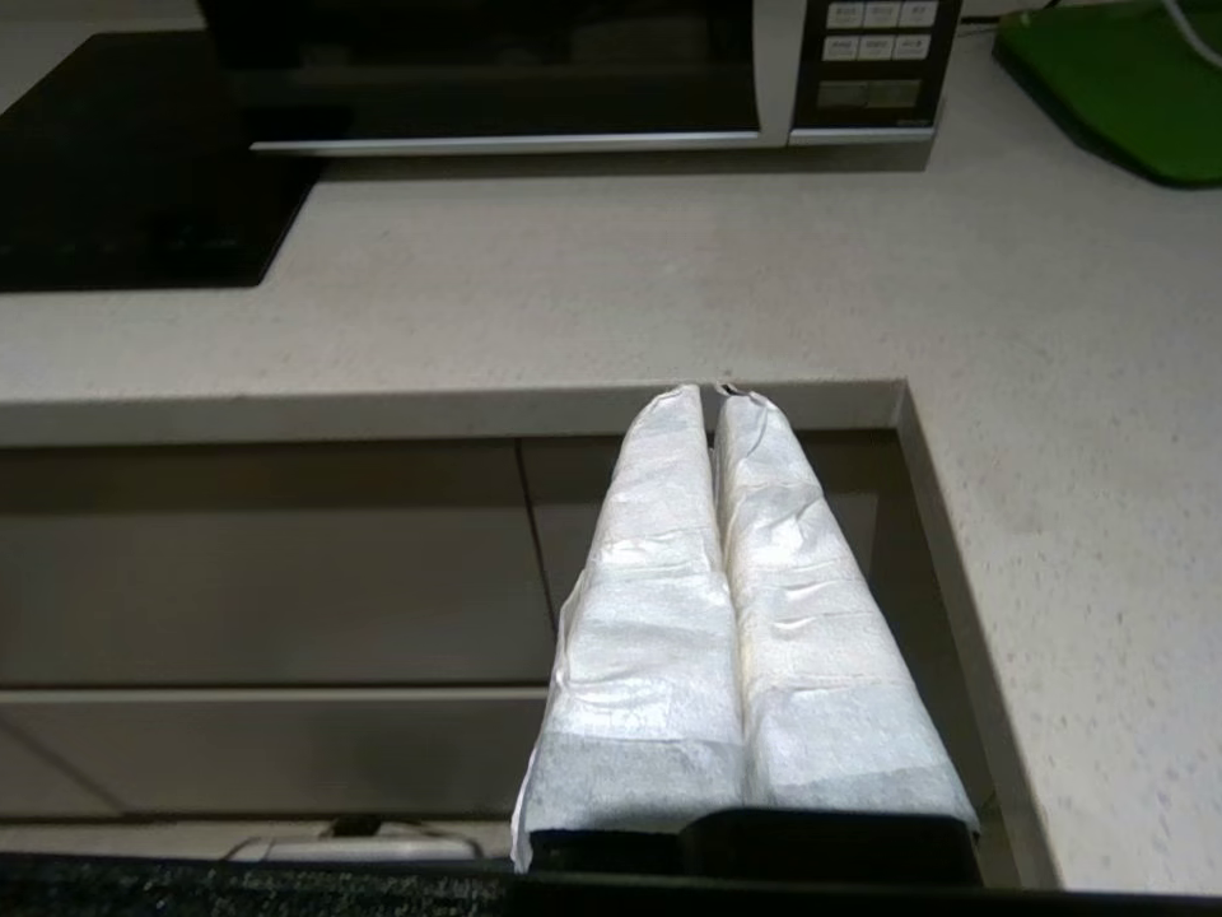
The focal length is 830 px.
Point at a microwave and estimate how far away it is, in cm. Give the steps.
Pixel: (523, 70)
Endpoints: (225, 78), (942, 78)
Apparent span = 942 − 225 = 717 px
Actual span ≈ 47.4 cm
Depth = focal length × actual span ÷ apparent span = 830 × 47.4 ÷ 717 = 54.9 cm
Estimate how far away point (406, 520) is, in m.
0.557
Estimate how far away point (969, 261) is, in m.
0.517
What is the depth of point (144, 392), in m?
0.463
